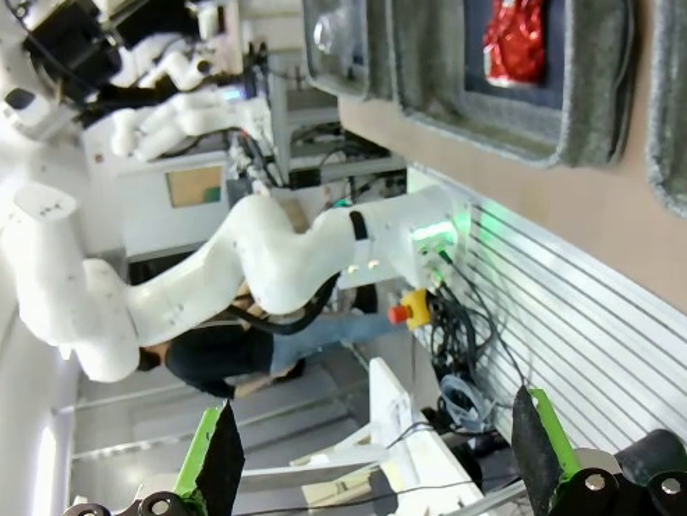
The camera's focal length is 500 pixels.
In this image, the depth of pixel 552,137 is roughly 44.5 centimetres.
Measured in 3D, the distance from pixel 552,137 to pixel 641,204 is 11.6 centimetres.
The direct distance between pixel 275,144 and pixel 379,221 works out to 145.3 centimetres.
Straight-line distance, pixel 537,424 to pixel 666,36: 25.5 centimetres.
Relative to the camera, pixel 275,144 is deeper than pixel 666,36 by 200.0 centimetres.
